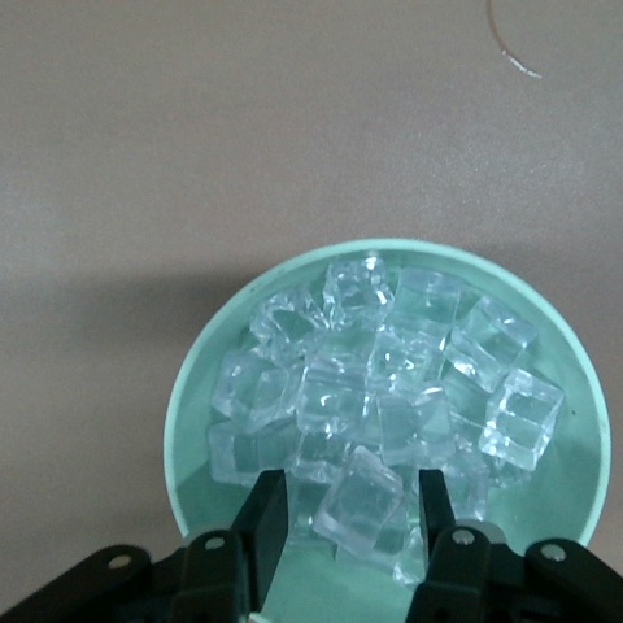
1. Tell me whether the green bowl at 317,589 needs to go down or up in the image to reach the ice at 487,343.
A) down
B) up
B
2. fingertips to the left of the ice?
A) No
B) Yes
B
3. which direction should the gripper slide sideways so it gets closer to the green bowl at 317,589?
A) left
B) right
A
